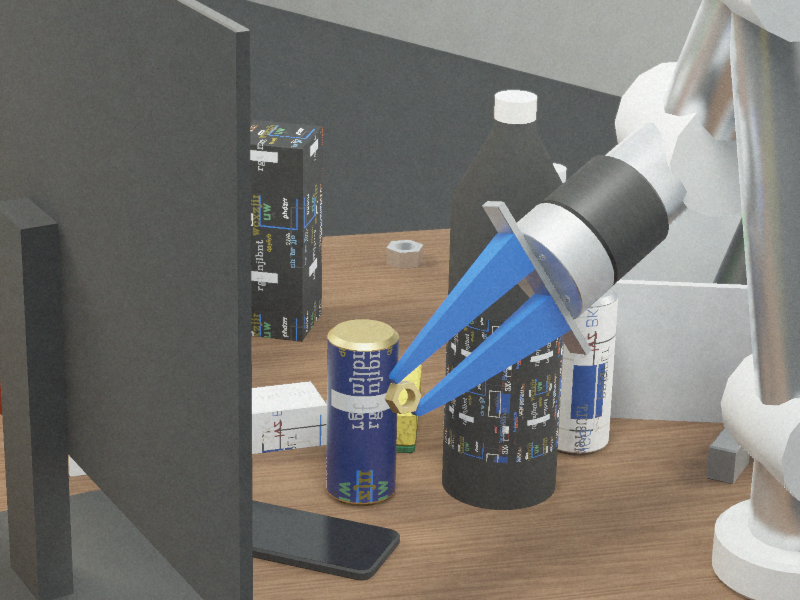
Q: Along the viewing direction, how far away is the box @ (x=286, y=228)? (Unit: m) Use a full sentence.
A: The distance between the lens and the box @ (x=286, y=228) is 1.83 m.
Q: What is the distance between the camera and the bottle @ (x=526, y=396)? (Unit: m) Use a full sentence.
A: Measured from the camera, the bottle @ (x=526, y=396) is 1.55 m away.
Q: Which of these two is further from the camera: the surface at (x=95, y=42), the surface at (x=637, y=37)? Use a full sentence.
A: Given the surface at (x=95, y=42) and the surface at (x=637, y=37), the farther one from the lens is the surface at (x=637, y=37).
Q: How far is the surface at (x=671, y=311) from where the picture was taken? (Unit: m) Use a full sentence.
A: From where the picture was taken, the surface at (x=671, y=311) is about 1.70 m away.
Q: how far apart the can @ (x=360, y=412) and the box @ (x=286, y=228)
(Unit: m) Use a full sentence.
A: Measured in 3D, the distance from the can @ (x=360, y=412) to the box @ (x=286, y=228) is 0.32 m.
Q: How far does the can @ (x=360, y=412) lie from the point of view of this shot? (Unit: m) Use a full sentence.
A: Along the camera's viewing axis, the can @ (x=360, y=412) is 1.55 m out.
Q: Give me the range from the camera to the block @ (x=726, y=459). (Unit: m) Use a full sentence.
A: Looking through the camera, the block @ (x=726, y=459) is about 1.63 m away.
